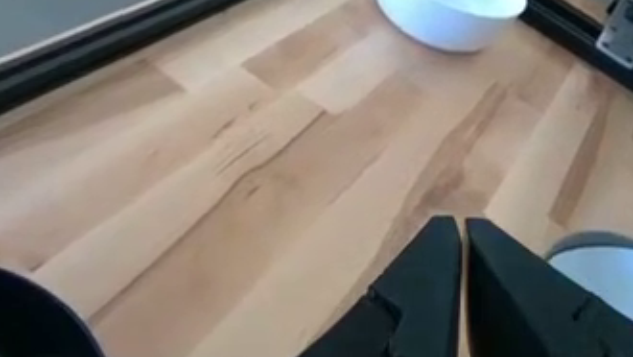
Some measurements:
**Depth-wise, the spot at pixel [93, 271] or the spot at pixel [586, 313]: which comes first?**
The spot at pixel [586, 313].

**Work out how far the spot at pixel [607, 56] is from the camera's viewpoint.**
65.4 centimetres.

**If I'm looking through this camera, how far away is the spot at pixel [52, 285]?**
33.8 centimetres.

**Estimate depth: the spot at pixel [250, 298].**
36.2 centimetres.

